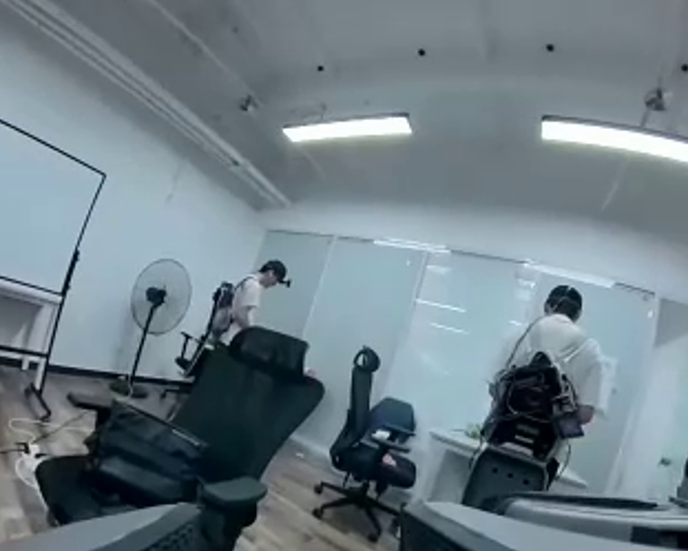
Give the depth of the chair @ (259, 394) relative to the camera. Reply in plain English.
The depth is 3.9 ft.

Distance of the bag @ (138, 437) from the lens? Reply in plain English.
I'd estimate 2.6 ft.

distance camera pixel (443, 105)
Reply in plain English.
Looks like 11.0 ft.

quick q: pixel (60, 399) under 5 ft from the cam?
No.

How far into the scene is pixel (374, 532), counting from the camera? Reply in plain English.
Looks like 5.8 ft.

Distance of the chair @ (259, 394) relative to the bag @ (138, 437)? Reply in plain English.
Approximately 1.6 ft.

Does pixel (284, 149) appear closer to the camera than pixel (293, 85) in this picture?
No.

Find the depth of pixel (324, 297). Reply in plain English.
Depth: 12.9 ft.

